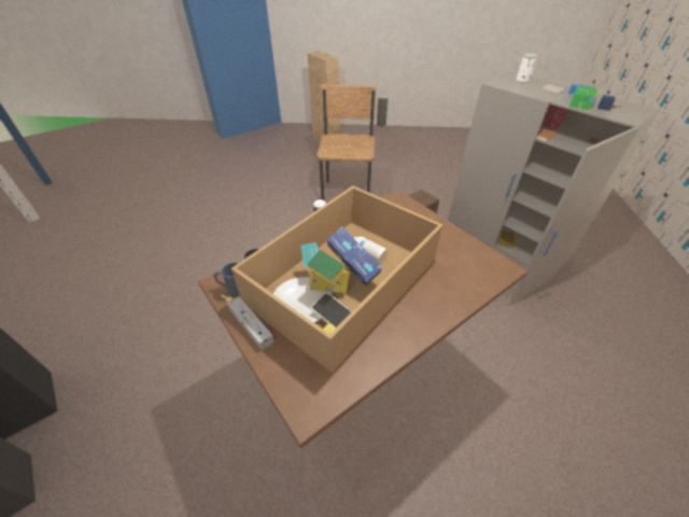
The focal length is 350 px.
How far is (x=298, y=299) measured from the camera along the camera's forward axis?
1198mm

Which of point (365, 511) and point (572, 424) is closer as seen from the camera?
point (365, 511)

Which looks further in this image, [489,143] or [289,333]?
[489,143]

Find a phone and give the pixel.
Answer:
[331,309]

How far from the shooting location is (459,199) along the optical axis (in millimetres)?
2667

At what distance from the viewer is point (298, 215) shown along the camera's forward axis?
291.8 centimetres

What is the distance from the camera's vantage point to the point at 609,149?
1.628m

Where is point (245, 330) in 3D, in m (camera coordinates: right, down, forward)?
(-0.311, 0.226, 1.114)

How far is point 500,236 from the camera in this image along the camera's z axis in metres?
2.664

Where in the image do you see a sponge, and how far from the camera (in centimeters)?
(326,266), 110.3 centimeters

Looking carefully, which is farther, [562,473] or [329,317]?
[562,473]

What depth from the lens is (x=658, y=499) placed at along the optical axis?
1.478 meters

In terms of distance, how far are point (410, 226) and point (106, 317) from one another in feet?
6.478

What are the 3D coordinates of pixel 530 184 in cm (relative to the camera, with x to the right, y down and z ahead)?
(129.8, -51.5, 246.7)

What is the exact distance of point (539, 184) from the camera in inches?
97.11

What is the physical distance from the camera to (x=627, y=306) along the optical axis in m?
2.220

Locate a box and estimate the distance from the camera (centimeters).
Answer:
[251,323], 108.9 centimeters

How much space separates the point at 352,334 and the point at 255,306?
33.4 cm

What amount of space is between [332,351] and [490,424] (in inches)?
46.94

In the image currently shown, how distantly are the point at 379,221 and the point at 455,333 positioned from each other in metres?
1.029
